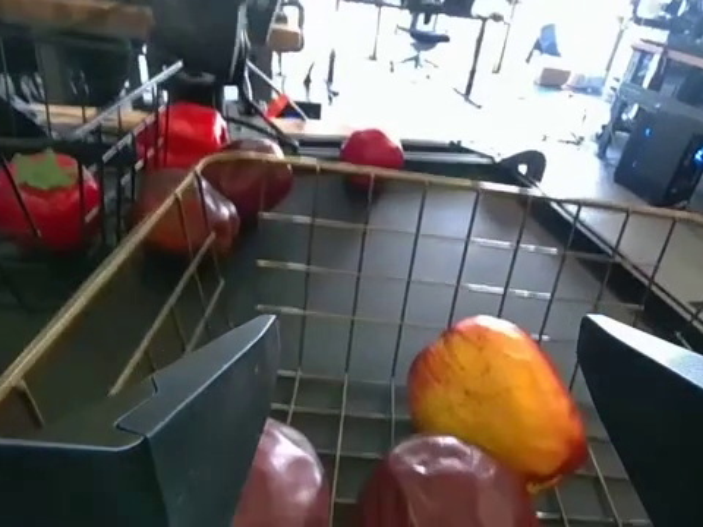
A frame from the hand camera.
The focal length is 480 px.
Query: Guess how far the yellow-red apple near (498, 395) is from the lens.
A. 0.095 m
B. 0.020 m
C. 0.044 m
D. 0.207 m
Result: D
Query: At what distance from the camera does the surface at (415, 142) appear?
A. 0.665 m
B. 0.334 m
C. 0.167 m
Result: A
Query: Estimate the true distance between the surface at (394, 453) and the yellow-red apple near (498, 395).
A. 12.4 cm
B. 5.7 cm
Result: B
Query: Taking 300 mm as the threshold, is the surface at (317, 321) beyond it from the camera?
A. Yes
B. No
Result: A
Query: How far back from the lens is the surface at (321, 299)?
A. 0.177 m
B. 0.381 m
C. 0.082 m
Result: B
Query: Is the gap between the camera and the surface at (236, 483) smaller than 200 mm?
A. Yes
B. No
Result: A
